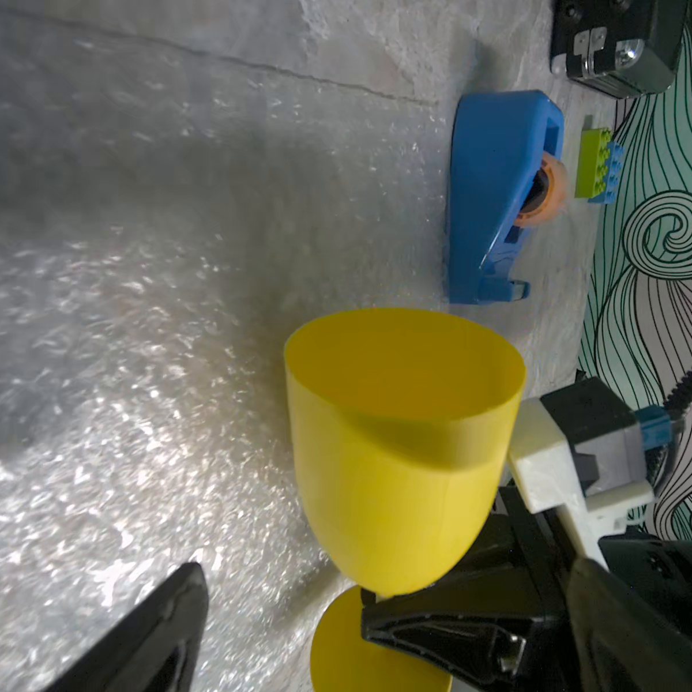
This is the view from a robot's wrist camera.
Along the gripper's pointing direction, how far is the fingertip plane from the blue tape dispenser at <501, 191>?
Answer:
Around 6.7 in forward.
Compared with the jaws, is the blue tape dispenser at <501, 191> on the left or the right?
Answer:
I'm going with right.
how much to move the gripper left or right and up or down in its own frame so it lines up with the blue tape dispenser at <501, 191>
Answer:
Move 2.5 in right and 2.6 in up.
